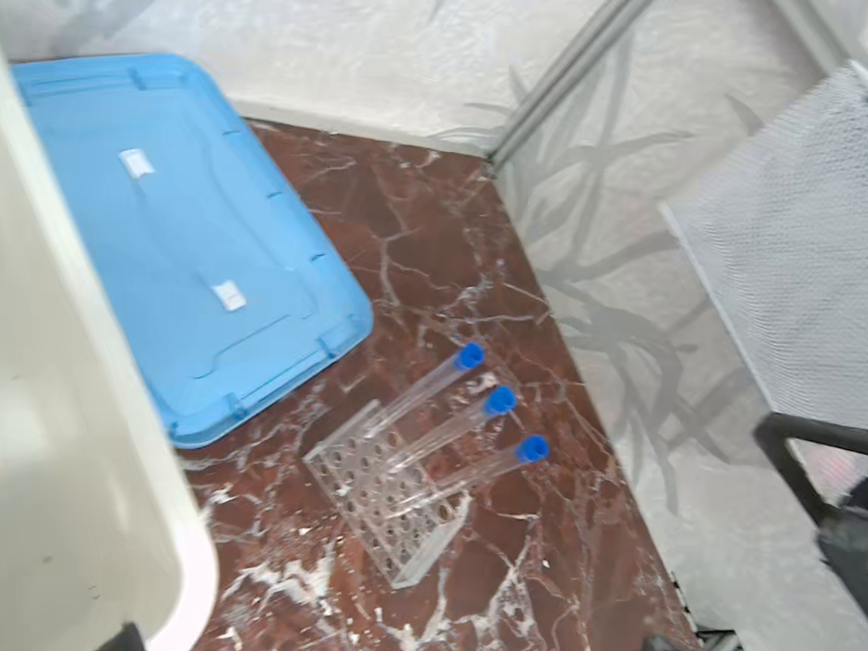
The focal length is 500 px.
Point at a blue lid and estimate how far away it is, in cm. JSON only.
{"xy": [237, 297], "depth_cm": 45.4}
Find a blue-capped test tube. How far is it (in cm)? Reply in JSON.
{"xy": [466, 359], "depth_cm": 35.6}
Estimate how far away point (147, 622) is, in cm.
20.6
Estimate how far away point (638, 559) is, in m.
0.61
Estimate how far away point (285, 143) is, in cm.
56.7
